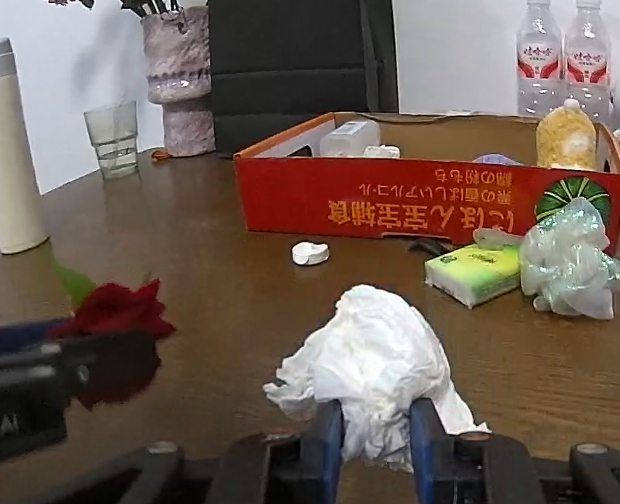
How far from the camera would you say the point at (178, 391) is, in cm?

Estimated at 28.7 centimetres.

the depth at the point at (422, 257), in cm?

Maybe 41.1 centimetres.

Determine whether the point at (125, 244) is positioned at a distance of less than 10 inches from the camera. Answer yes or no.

no

